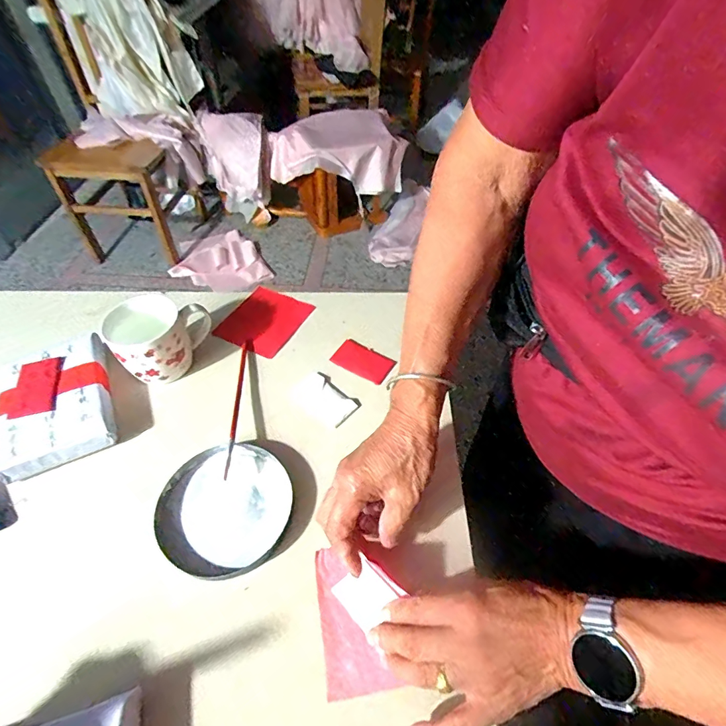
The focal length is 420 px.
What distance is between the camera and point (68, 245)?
5.730 feet

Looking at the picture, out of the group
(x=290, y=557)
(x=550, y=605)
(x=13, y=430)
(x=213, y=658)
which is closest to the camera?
(x=550, y=605)

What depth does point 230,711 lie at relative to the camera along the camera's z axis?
1.073 feet

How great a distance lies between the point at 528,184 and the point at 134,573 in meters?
0.475

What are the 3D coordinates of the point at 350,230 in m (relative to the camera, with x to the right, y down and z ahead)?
(-0.054, -0.580, 1.835)

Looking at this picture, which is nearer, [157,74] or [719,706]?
[719,706]

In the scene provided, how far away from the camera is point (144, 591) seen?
375 millimetres

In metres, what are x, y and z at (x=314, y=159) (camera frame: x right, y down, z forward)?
(-0.184, -0.766, 1.577)

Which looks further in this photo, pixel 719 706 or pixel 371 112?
pixel 371 112

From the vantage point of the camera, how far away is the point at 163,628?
0.353m

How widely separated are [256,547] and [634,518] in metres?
0.321

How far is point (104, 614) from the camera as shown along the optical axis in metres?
0.363

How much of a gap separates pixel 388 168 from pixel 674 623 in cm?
168.7

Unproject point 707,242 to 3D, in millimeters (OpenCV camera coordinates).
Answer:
(167, -58, 202)

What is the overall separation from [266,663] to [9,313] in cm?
60.0

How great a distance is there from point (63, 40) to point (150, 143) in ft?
1.207

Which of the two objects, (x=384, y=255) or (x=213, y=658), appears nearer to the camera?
(x=213, y=658)

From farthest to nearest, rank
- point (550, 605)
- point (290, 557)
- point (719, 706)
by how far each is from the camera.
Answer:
point (290, 557) → point (550, 605) → point (719, 706)

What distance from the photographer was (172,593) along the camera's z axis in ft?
1.214

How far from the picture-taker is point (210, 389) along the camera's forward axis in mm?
516

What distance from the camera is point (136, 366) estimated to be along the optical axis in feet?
1.544

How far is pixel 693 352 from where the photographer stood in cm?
20.0

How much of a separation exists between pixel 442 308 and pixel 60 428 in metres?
0.409
